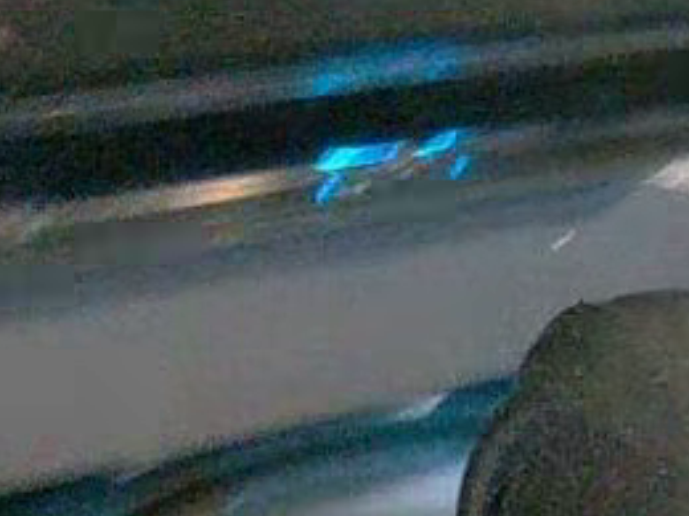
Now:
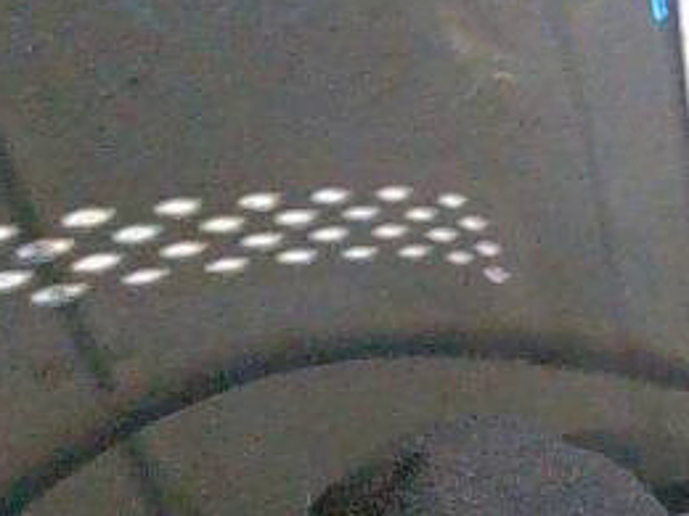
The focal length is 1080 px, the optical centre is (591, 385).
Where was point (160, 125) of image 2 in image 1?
out of view
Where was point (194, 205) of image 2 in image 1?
out of view
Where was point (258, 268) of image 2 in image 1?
out of view
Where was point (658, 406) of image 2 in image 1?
out of view
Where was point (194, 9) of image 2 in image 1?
out of view
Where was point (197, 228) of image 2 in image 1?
out of view
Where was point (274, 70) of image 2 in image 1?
out of view
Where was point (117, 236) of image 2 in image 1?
out of view
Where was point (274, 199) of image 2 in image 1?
out of view
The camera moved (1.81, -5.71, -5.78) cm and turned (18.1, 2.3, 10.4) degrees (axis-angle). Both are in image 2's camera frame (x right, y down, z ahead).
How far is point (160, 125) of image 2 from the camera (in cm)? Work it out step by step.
In image 1: out of view, so can't triangulate
Depth ≈ 29.1 cm
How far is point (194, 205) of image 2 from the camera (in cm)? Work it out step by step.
In image 1: out of view, so can't triangulate
Depth ≈ 30.3 cm
